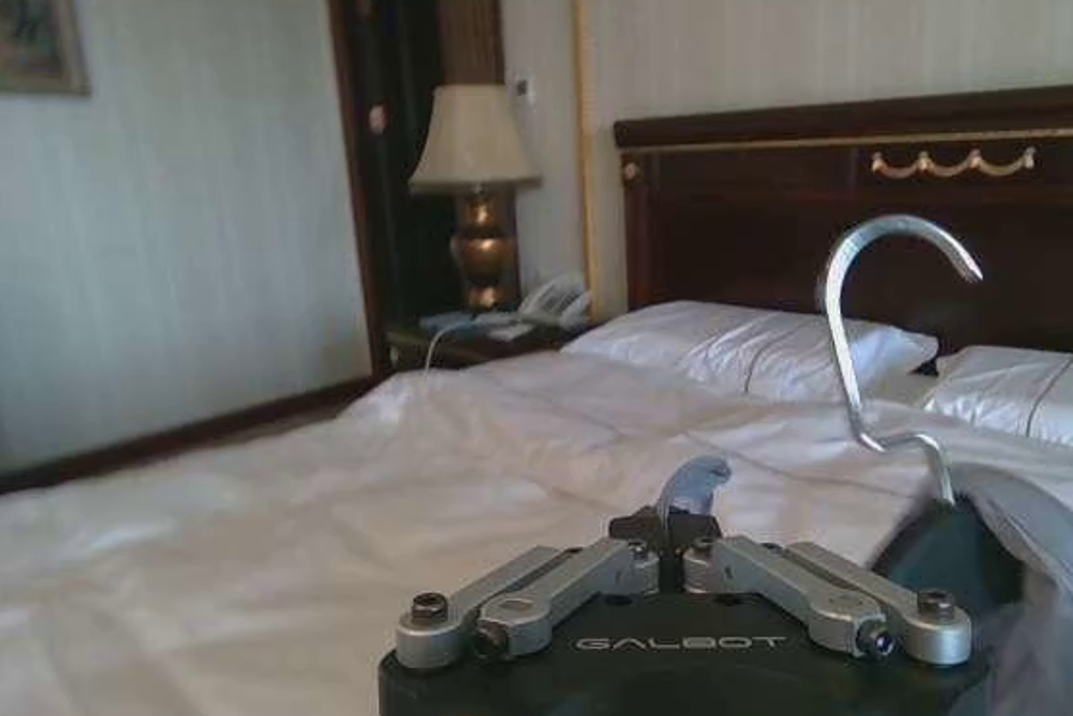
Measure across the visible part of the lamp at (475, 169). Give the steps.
Physical size ≈ 57.5 cm
Edges: (452, 256), (498, 85)
Size in pixels = √((498 − 452)² + (256 − 85)²) = 177 px
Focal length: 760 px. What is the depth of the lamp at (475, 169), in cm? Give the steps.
Distance = focal length × physical size / size in pixels = 760 × 57.5 / 177 = 246.9 cm
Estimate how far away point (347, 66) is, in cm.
338.7
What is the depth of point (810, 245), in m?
1.963
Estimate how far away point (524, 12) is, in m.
2.546
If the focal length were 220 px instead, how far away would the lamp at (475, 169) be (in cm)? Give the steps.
Distance = focal length × physical size / size in pixels = 220 × 57.5 / 177 = 71.5 cm
